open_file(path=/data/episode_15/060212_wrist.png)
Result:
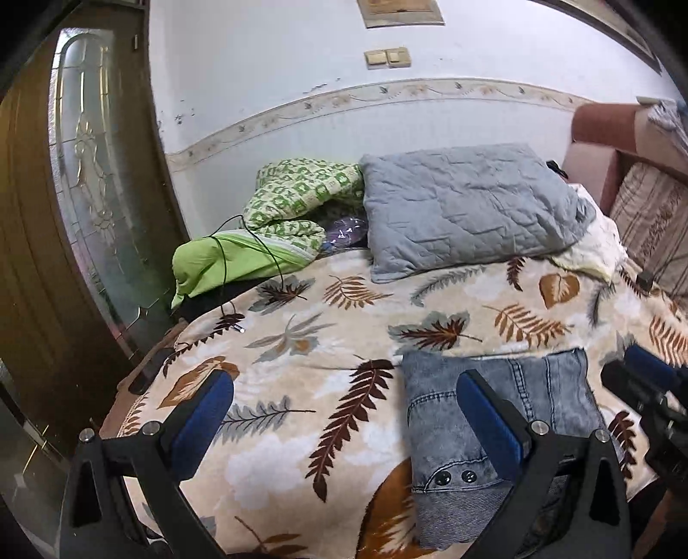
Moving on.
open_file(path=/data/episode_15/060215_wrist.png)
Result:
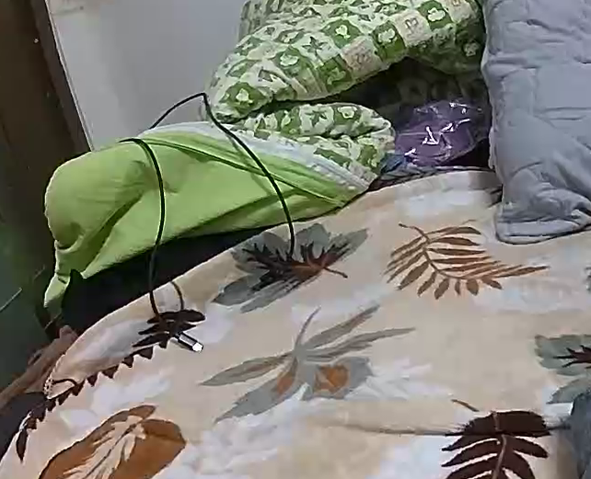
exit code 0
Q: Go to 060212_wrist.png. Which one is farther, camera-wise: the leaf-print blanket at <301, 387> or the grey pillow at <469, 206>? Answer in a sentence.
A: The grey pillow is farther.
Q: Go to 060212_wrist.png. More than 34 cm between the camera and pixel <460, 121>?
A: yes
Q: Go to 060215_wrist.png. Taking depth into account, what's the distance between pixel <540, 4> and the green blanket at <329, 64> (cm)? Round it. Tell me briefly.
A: Just about 27 cm.
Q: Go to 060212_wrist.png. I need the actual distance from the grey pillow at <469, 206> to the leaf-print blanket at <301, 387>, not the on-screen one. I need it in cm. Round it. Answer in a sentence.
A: It's about 54 cm.
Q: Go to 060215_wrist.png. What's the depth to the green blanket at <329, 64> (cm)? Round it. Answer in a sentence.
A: I'd say 67 cm.
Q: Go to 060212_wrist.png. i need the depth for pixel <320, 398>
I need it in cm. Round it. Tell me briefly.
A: About 34 cm from the camera.
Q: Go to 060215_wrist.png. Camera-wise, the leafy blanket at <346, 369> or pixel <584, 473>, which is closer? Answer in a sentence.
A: That's pixel <584, 473>.
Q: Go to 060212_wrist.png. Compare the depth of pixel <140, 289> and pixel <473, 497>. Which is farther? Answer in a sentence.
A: That would be pixel <140, 289>.
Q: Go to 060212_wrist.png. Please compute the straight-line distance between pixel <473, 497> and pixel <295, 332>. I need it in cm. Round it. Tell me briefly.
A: About 41 cm, straight-line.
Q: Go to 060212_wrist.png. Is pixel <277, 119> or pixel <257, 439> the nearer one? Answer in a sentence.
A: That would be pixel <257, 439>.
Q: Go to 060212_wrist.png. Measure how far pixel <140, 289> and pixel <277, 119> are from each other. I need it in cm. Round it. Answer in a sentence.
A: That's roughly 86 cm.
